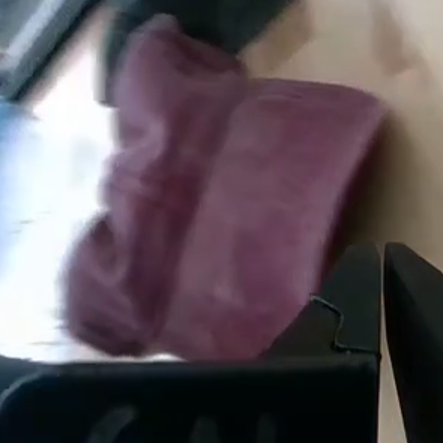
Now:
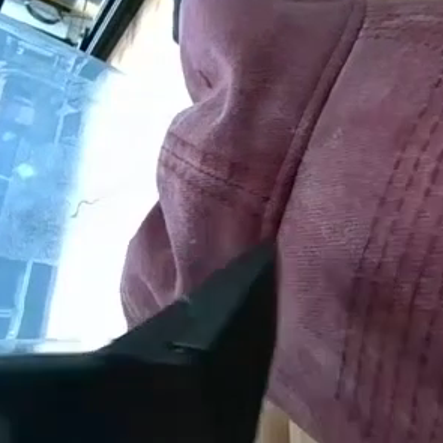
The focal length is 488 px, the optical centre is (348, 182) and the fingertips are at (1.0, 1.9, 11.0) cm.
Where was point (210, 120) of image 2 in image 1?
[146, 158]
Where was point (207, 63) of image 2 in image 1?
[140, 121]
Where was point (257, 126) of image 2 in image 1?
[178, 161]
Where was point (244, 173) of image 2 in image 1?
[169, 189]
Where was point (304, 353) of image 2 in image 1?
[207, 294]
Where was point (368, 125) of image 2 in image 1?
[246, 160]
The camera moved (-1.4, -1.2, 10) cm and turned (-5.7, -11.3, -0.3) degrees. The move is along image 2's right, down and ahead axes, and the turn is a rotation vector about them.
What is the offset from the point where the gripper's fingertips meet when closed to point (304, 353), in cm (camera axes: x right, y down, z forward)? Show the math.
In image 1: (207, 294)
Lens distortion: small
With the camera's turn undone = (207, 294) rotated by (5.7, 11.3, 0.3) degrees = (308, 240)
Shift in y = 240 - 353 = -113 px
Pixels from centre = 240 - 182 = 58 px
Depth = (focal length * move down - pixels from centre * move ahead) / shift = (488 * (-1.2) - 58 * 10) / (-113) = (-585.6 - 580) / (-113) = -1165.6 / (-113) = 10.3 cm
Right of the camera = (x - centre x) * depth / focal length = (304 - 348) * 10.3 / 488 = -0.9 cm
Down from the camera = (y - centre y) * depth / focal length = (353 - 182) * 10.3 / 488 = 3.6 cm
Offset = (right, down, depth) - fingertips = (-0.9, 3.6, 10.3) - (1.0, 1.9, 11.0) = (-1.9, 1.7, -0.7) cm
Between the fingers? maybe
